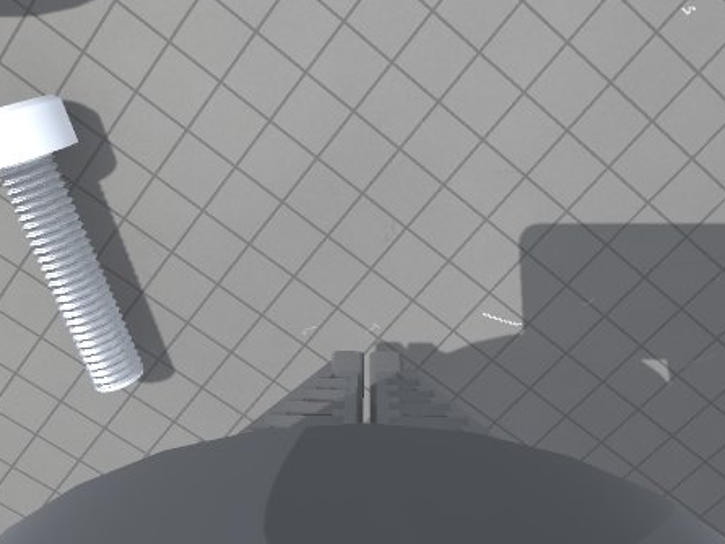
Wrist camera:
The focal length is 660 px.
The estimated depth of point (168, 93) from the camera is 11.9 cm.
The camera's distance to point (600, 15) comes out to 11.5 cm.
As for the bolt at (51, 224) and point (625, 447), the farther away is point (625, 447).
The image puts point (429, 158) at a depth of 12.4 cm.
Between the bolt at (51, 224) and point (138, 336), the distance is 3.2 cm.
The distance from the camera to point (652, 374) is 14.1 cm.
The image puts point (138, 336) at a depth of 13.7 cm.
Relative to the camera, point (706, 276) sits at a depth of 13.3 cm.
